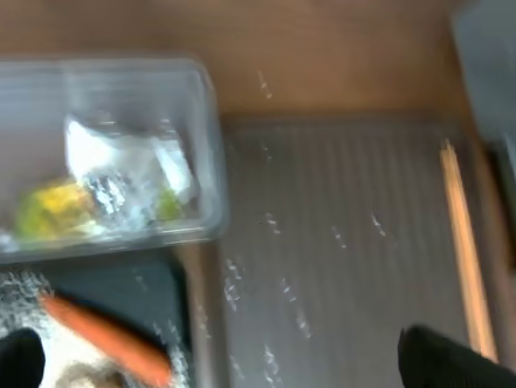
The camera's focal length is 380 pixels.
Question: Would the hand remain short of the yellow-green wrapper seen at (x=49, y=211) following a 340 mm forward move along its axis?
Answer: No

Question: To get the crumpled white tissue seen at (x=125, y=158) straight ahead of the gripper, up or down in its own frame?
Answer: Down

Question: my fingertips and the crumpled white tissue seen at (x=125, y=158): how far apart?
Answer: Approx. 284 mm

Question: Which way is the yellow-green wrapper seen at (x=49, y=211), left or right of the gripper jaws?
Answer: Left

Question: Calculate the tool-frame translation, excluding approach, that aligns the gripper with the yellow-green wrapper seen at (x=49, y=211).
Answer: Left by 147 mm and down by 70 mm

